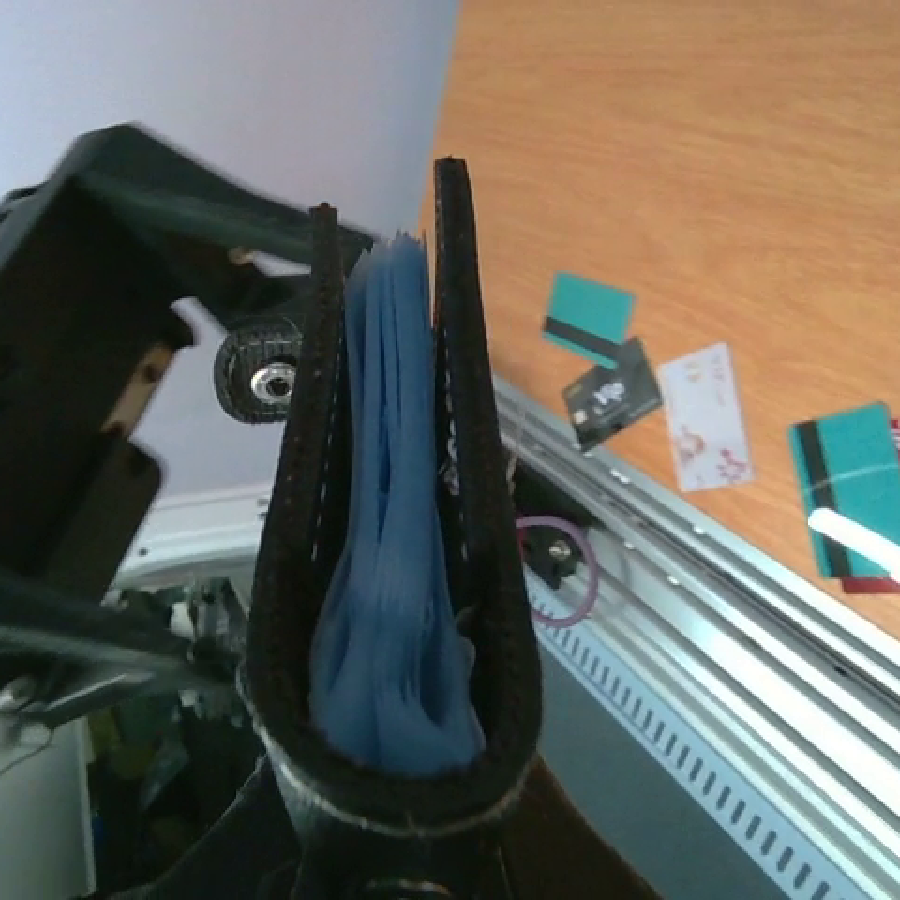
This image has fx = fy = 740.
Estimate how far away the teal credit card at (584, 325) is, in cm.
53.2
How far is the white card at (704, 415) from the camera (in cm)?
46.4
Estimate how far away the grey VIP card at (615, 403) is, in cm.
55.5
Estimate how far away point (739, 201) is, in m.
0.431
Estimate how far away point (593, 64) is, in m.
0.527
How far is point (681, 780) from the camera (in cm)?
47.5
